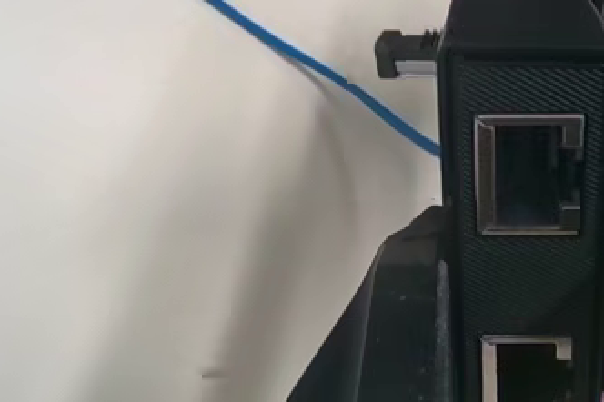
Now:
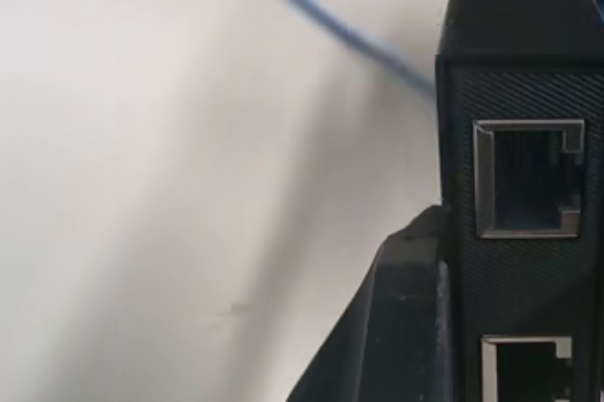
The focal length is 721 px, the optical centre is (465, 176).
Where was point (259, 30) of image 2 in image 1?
[210, 61]
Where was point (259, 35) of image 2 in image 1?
[210, 67]
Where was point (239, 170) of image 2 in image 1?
[194, 212]
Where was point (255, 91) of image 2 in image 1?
[209, 127]
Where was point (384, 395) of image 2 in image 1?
on the gripper
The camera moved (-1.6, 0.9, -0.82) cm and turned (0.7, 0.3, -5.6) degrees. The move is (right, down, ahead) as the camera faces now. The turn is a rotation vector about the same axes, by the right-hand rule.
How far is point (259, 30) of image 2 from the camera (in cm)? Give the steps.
In image 1: (210, 61)
Lens distortion: small
Corrected for the turn = (210, 61) rotated by (-0.7, -0.3, 5.6) degrees = (218, 45)
Disparity in x = 218 - 259 = -41 px
Pixels from centre = 218 - 465 = -247 px
Depth = (focal length · move right - pixels from centre · move ahead) / disparity = (721 · (-1.6) - (-247) · (-0.82)) / (-41) = (-1153.6 - 202.54) / (-41) = -1356.14 / (-41) = 33.1 cm
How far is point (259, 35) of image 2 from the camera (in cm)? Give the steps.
In image 1: (210, 67)
Lens distortion: small
Corrected for the turn = (210, 67) rotated by (-0.7, -0.3, 5.6) degrees = (218, 51)
Disparity in x = 218 - 259 = -41 px
Pixels from centre = 218 - 465 = -247 px
Depth = (focal length · move right - pixels from centre · move ahead) / disparity = (721 · (-1.6) - (-247) · (-0.82)) / (-41) = (-1153.6 - 202.54) / (-41) = -1356.14 / (-41) = 33.1 cm
